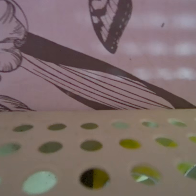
Estimate the distance from the camera to the surface at 83,48.
Answer: About 0.087 m
Where along the depth axis is the surface at 187,64, counting from the camera?
Answer: About 0.096 m
Find out if the surface at 135,63 is farther than 0.043 m from the camera
Reply YES or NO.
Answer: YES
Is the gap between the camera and the surface at 121,1 smaller than 0.03 m? Reply YES or NO.
Answer: NO
Please tell me the depth of the surface at 104,105 as seen from the camera.
Answer: About 0.099 m
How far away does the surface at 176,75 sit from the point where this was shot?
Answer: About 0.097 m
How far away from the viewer does the surface at 28,10 sit?
Answer: About 0.079 m
